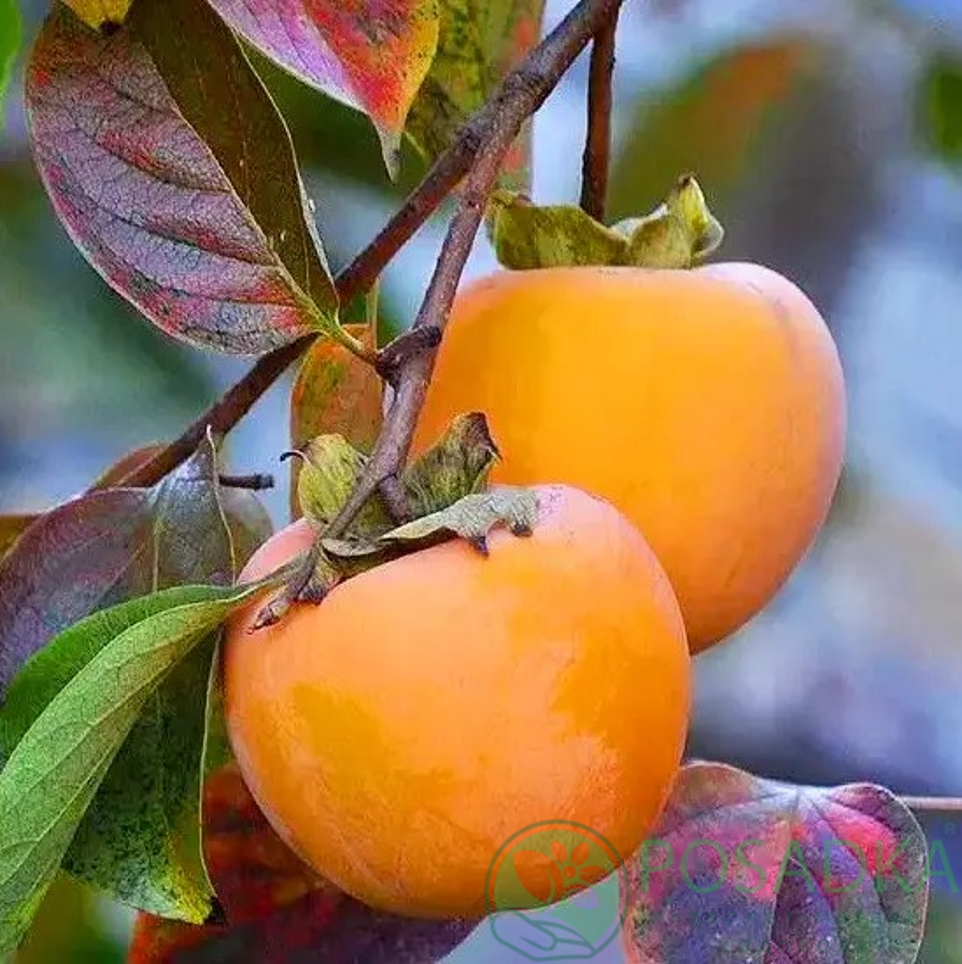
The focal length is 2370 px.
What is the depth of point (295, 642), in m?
0.357
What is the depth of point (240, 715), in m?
0.367
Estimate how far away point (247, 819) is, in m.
0.468
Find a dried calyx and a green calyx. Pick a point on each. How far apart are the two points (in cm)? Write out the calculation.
Dried calyx: at (428, 500), depth ≈ 37.7 cm
Green calyx: at (600, 241), depth ≈ 43.7 cm
Offset across the image ≈ 5.6 cm
Depth offset = 43.7 - 37.7 = 6.0 cm
Distance = √(offset across the image² + depth offset²) = √(5.6² + 6.0²) = 8.2 cm
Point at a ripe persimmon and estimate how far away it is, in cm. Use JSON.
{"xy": [463, 703], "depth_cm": 34.8}
